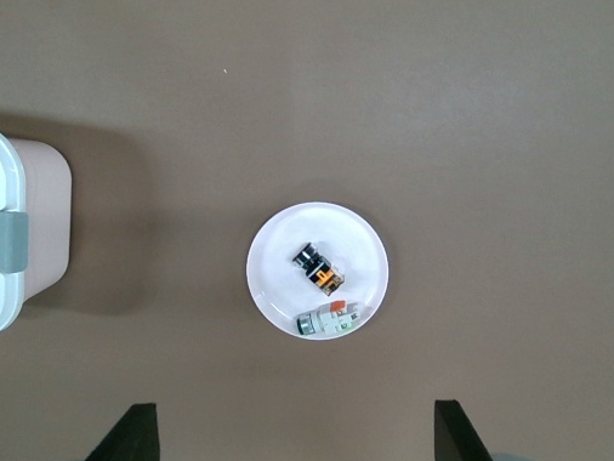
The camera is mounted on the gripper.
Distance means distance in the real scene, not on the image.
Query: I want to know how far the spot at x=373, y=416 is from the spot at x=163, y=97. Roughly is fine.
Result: Best guess: 52 centimeters.
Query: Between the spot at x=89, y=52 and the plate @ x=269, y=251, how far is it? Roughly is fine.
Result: 34 centimeters or so.
